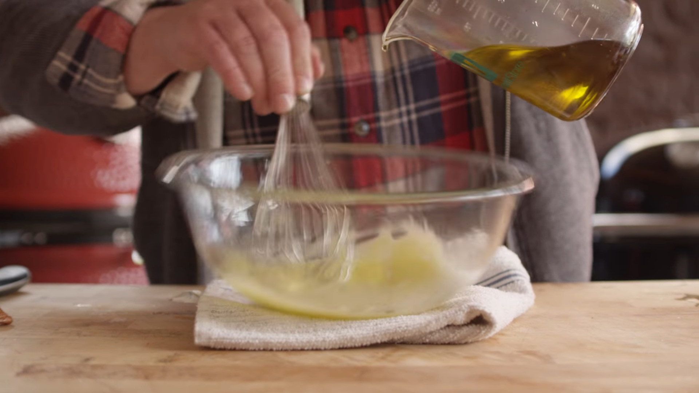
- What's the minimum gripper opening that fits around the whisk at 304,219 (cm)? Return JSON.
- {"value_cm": 6.4}
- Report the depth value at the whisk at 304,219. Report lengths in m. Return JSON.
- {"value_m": 0.692}
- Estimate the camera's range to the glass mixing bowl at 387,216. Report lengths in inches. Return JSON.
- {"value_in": 27.0}
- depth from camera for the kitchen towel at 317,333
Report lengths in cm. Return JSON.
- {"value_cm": 70.4}
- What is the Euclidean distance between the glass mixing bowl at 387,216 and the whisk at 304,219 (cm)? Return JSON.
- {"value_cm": 5.8}
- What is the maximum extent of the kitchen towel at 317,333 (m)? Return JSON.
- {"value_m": 0.242}
